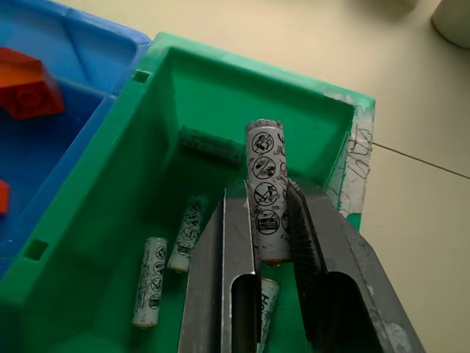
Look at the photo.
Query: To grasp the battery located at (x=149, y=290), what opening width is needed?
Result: 12 millimetres
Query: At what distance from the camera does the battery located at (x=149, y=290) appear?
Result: 155 millimetres
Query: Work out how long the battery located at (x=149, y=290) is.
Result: 46 millimetres
